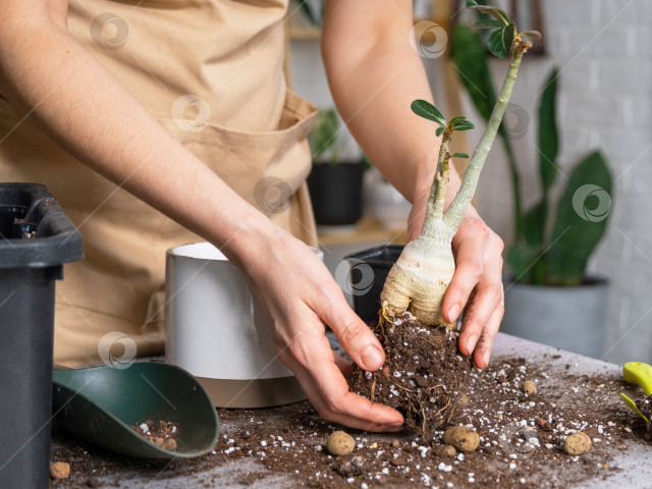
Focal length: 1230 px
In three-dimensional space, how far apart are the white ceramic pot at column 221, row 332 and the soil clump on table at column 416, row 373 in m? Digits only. 0.140
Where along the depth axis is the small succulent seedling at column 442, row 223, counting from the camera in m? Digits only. 0.872
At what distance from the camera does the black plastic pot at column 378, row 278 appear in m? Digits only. 0.938
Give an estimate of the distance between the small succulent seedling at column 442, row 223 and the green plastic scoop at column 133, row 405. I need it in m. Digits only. 0.248
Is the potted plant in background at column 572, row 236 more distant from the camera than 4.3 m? no
